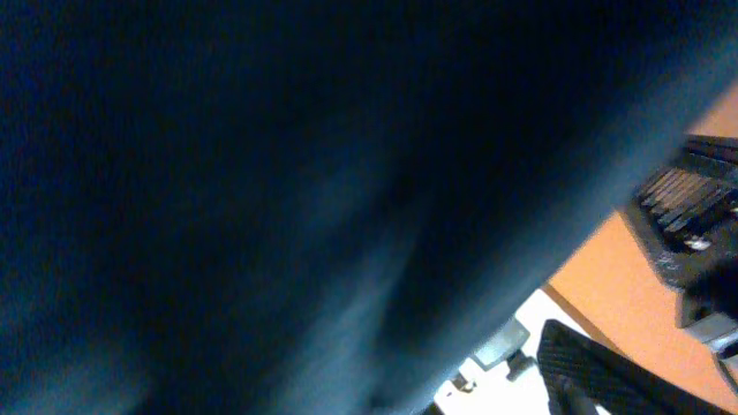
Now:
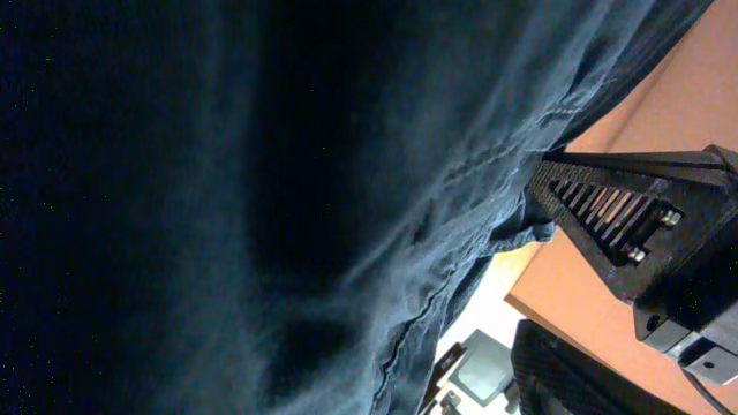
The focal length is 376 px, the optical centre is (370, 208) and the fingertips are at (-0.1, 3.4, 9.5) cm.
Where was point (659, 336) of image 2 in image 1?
[701, 326]
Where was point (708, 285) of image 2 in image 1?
out of view
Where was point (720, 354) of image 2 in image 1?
out of view
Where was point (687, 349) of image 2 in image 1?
[730, 343]
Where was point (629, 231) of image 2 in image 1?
[691, 218]
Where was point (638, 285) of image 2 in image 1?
[691, 273]
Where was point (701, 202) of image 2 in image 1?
out of view
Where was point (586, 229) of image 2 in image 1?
[642, 211]
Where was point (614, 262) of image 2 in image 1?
[665, 247]
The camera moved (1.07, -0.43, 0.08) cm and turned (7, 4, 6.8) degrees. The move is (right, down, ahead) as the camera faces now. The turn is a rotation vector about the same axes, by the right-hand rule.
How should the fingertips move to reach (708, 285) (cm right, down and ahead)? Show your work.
In image 1: out of view, so can't triangulate
Estimated depth ~ 15.1 cm
Right of the camera ~ 13.8 cm
Down from the camera ~ 3.1 cm
Offset = (right, down, depth) - fingertips = (13.8, 3.1, 15.1) - (-0.1, 3.4, 9.5) = (13.9, -0.3, 5.6) cm
Between the fingers? no
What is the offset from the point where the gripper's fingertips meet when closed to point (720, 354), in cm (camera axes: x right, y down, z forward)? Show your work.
In image 1: out of view, so can't triangulate
Estimated depth ~ 14.0 cm
Right of the camera ~ 13.2 cm
Down from the camera ~ 5.5 cm
Offset = (right, down, depth) - fingertips = (13.2, 5.5, 14.0) - (-0.1, 3.4, 9.5) = (13.3, 2.1, 4.5) cm
Between the fingers? no
